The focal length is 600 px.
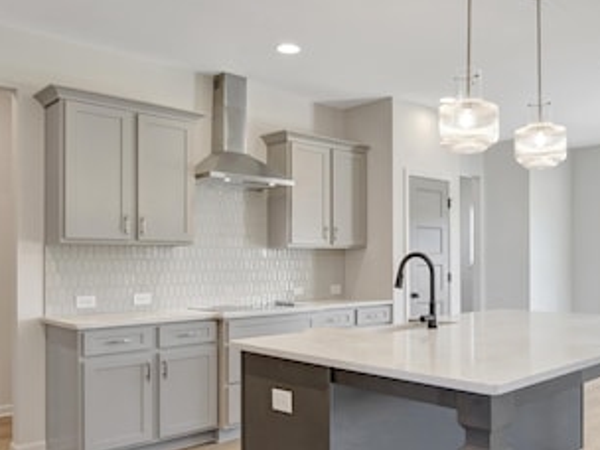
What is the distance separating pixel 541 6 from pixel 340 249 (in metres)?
2.99

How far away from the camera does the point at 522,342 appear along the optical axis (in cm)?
242

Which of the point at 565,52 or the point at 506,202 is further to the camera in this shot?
the point at 506,202

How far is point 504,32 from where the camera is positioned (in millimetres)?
3654

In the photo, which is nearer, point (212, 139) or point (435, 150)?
point (212, 139)

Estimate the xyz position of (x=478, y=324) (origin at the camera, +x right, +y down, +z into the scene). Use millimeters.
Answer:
(952, 529, 3088)

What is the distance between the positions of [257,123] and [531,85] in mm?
2281

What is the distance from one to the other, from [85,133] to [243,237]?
1502 mm

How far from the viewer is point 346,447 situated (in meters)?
2.31

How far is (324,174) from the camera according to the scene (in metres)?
5.24

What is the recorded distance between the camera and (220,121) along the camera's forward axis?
187 inches

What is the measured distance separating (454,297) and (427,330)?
3.33 m

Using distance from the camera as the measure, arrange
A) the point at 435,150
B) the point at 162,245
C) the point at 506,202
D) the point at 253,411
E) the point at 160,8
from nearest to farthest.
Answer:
the point at 253,411 → the point at 160,8 → the point at 162,245 → the point at 435,150 → the point at 506,202

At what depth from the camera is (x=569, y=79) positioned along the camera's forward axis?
4.55 metres

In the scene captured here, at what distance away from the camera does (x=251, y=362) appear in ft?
8.77

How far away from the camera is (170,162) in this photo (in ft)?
14.6

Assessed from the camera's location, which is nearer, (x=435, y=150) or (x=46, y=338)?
(x=46, y=338)

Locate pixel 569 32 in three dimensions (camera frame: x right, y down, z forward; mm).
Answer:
(1660, -1182, 3562)

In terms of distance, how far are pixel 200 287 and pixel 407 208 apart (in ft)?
6.43

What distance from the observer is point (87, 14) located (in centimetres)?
380

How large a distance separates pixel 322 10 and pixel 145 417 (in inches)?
106

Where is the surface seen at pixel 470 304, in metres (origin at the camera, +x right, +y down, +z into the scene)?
(2.13, 0.99, 7.23)

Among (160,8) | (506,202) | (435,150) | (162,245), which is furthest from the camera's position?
(506,202)
